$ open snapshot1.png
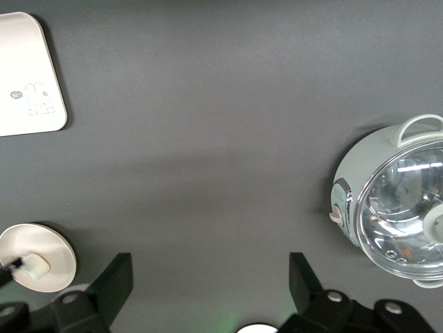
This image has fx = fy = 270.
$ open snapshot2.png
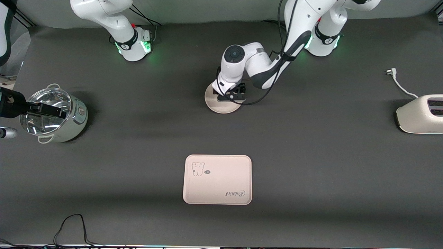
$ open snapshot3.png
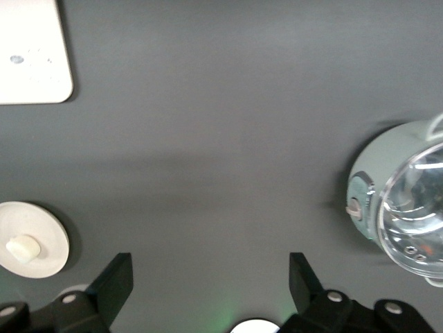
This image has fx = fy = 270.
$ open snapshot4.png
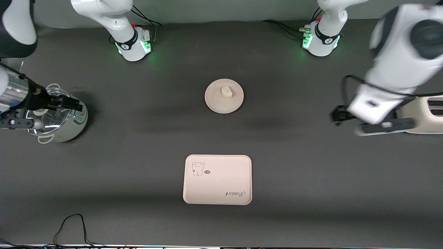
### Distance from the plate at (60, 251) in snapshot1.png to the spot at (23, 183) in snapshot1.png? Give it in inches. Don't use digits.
Seven inches.

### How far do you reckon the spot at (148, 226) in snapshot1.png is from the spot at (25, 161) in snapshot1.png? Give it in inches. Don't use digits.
Twelve inches.

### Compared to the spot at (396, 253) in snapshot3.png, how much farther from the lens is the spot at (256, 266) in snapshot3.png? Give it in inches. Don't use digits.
Eight inches.

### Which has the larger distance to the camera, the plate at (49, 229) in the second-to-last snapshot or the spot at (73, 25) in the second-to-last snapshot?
The plate at (49, 229) in the second-to-last snapshot.

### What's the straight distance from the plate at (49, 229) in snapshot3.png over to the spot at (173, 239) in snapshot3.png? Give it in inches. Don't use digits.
Eleven inches.

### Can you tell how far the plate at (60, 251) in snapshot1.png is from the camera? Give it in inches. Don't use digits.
Twenty-six inches.

